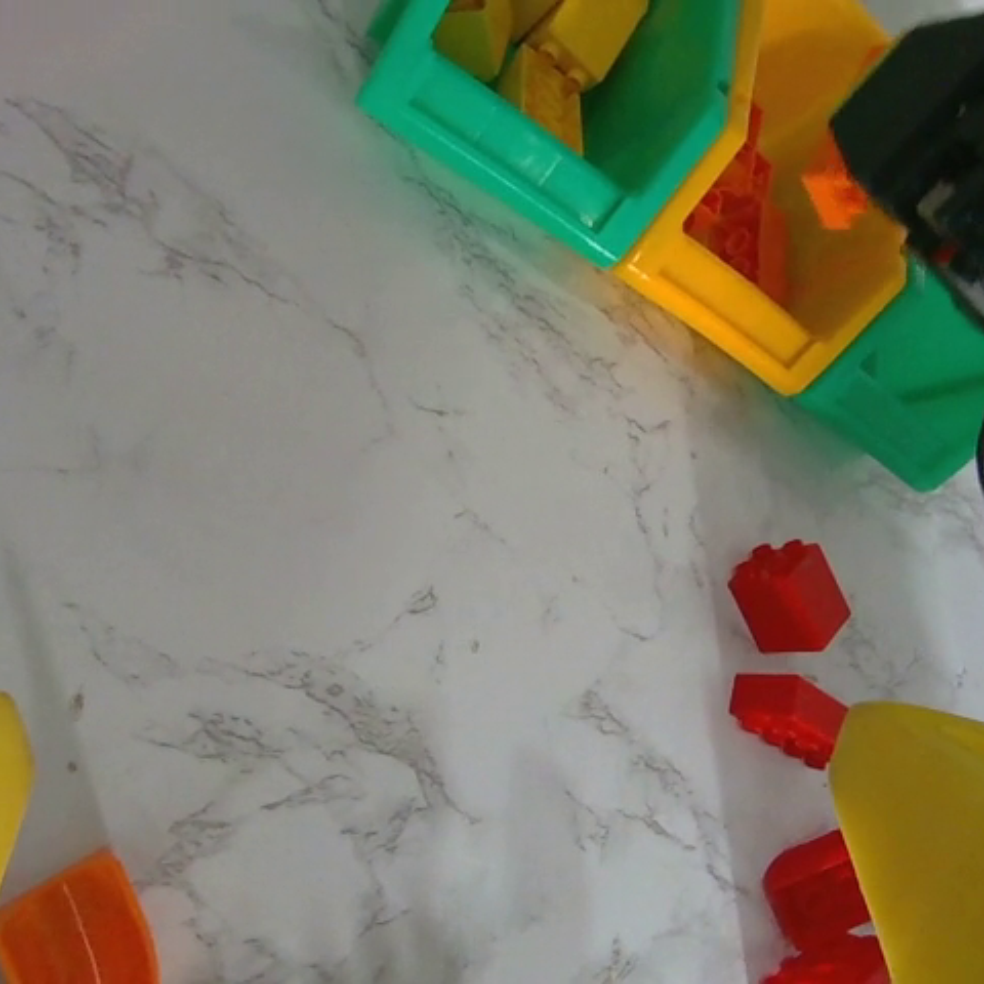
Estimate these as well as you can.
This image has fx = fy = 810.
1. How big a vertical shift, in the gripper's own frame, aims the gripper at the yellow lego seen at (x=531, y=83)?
up by 5.6 centimeters
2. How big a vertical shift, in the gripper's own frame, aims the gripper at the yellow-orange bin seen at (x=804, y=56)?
up by 6.5 centimeters
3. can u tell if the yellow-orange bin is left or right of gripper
right
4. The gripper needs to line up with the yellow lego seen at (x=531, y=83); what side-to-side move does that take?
right by 3.8 centimeters
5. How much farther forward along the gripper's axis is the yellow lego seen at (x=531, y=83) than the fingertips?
29.4 centimeters
